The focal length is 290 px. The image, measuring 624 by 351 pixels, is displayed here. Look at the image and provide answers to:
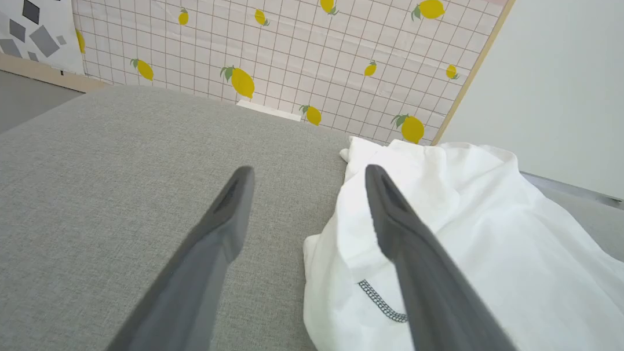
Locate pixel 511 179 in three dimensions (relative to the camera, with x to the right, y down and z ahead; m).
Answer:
(0.277, 0.006, 0.402)

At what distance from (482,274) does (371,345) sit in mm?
136

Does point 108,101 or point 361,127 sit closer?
point 108,101

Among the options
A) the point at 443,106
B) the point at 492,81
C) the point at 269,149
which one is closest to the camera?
the point at 269,149

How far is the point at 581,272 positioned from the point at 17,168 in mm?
560

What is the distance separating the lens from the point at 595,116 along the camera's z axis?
1.075m

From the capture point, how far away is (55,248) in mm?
188

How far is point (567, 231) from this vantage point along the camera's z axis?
1.172 feet

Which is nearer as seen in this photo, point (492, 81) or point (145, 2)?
point (145, 2)

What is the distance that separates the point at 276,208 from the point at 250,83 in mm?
767

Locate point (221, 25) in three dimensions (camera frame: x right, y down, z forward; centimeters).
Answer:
(-28.0, -46.6, 83.7)

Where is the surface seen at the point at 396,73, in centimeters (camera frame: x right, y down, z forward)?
(26.2, -32.0, 87.5)

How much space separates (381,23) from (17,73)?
4.558 feet

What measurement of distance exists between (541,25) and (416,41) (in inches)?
18.43

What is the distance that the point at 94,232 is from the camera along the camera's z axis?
0.206 meters

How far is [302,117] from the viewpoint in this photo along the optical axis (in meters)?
0.986

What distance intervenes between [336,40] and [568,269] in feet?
2.494

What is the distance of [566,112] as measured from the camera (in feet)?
3.521

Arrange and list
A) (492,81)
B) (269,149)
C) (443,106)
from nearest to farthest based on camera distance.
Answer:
(269,149)
(443,106)
(492,81)

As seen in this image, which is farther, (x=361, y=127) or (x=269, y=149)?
(x=361, y=127)

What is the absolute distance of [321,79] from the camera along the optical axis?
90.8 cm

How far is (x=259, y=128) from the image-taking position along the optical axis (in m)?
0.400

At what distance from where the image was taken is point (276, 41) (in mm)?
850
